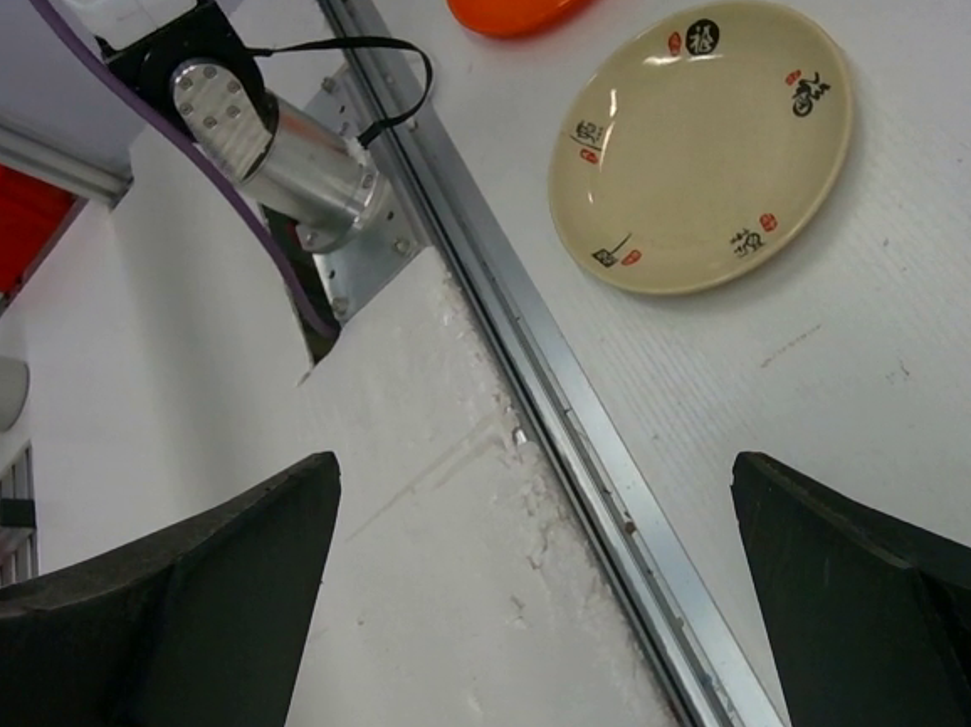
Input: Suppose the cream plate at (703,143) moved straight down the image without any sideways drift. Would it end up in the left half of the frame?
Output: no
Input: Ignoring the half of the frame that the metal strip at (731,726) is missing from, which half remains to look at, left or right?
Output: right
